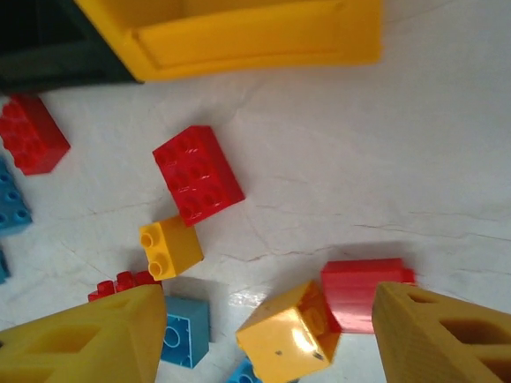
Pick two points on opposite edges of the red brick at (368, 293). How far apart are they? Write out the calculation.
Real size ~ 3.4 cm
Edge pixels: (367, 259), (370, 333)
Size in the image = sqrt((370 - 367)**2 + (333 - 259)**2) = 74 px
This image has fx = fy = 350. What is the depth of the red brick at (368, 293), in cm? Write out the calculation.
Distance from the camera = focal length * real size / size in the image = 350 * 3.4 / 74 = 16.1 cm
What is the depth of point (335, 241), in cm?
18.1
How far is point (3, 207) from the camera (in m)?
0.258
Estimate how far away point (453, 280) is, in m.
0.161
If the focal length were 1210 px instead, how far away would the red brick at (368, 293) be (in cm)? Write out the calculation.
Distance from the camera = focal length * real size / size in the image = 1210 * 3.4 / 74 = 55.6 cm
